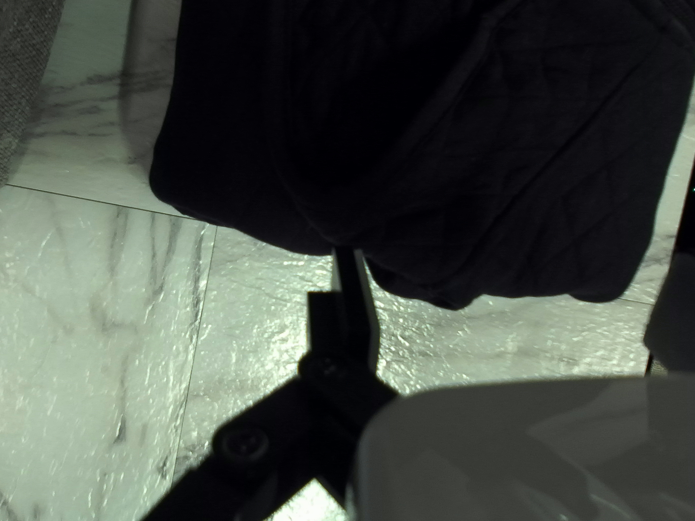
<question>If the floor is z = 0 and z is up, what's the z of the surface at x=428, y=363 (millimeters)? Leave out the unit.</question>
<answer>0</answer>
